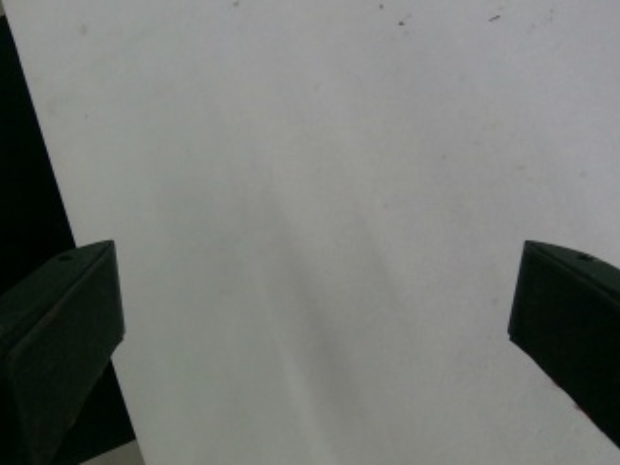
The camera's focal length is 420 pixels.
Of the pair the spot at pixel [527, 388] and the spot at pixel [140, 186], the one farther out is the spot at pixel [140, 186].
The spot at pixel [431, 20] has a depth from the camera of 0.20m.
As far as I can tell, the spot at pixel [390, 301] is 0.18m from the camera.
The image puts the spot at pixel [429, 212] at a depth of 0.19m.
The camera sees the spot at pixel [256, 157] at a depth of 0.20m.
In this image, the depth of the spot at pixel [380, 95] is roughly 0.20m.
